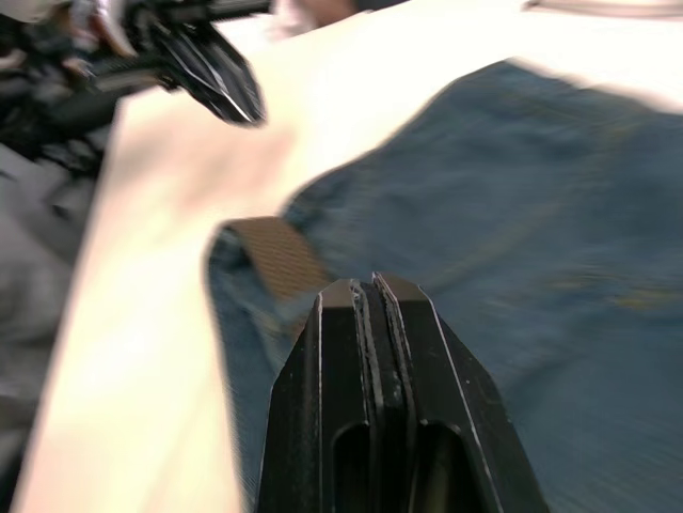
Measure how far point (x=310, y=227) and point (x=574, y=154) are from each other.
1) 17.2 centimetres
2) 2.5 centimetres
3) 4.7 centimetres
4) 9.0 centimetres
1
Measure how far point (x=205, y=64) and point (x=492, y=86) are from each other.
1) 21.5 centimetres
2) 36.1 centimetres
1
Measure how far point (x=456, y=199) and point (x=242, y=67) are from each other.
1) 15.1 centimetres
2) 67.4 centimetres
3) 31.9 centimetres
1
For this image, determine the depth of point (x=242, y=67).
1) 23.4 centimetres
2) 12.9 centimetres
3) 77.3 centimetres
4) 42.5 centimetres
1
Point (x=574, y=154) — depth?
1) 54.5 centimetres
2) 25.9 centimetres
2
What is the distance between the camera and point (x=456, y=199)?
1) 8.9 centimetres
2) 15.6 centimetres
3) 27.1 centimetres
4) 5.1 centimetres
3
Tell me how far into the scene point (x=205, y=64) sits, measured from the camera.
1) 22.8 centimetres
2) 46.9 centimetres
1
